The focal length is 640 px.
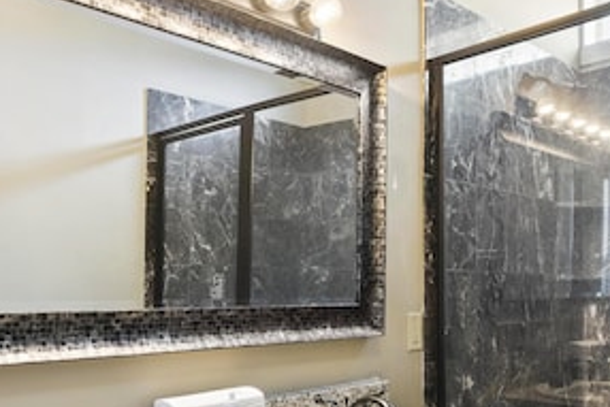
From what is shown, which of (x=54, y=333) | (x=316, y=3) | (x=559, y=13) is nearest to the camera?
(x=54, y=333)

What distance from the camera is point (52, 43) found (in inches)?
50.1

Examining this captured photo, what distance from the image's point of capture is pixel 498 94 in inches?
93.1

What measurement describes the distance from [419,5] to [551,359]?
1275 mm

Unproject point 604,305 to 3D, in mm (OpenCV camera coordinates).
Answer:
(999, 352, 2187)

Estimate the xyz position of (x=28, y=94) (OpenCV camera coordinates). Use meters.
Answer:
(-0.52, -0.20, 1.23)

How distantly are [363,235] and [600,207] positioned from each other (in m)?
0.90

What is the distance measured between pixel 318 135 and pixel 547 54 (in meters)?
1.09

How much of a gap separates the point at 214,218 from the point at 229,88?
0.32 metres

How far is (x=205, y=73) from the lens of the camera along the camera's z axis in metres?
1.54

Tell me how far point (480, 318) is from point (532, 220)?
415 millimetres

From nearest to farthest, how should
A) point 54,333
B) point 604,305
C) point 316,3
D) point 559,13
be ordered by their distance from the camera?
1. point 54,333
2. point 316,3
3. point 604,305
4. point 559,13

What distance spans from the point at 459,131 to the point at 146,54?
1194 millimetres

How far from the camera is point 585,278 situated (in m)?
2.24

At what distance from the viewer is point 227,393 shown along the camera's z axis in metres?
1.36

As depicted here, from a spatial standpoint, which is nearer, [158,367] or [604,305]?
[158,367]

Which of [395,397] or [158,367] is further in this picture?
[395,397]

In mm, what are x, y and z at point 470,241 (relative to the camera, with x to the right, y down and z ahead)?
(556, 140, 2217)

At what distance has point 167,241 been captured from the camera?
4.62ft

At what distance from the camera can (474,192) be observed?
7.39 feet

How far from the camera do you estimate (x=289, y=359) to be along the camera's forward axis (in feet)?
5.49

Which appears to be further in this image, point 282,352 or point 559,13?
point 559,13

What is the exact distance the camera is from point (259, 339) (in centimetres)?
156
